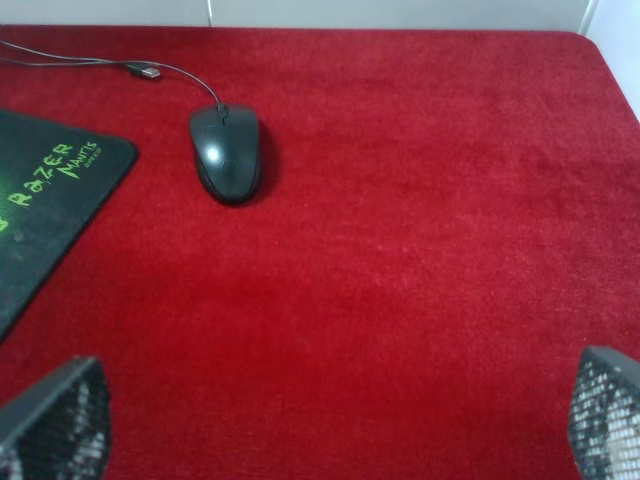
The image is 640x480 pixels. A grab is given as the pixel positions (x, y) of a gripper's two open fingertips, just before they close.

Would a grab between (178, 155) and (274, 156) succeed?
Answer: Yes

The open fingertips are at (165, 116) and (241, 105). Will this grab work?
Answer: No

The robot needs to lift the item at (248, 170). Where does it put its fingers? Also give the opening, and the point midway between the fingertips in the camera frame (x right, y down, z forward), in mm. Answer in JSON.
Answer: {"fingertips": [[179, 159], [273, 150]], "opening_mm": 78, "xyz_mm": [-80, -71, 509]}

